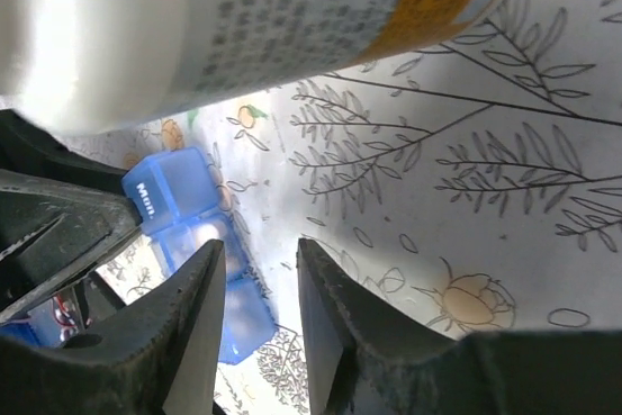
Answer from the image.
Input: Tell me the distance from the viewpoint to the white bottle.
[A] 4 centimeters
[B] 3 centimeters
[C] 7 centimeters
[D] 11 centimeters
Output: A
Input: Lateral offset direction of the white bottle relative to the TCP: left or right?
[A] left
[B] right
Output: A
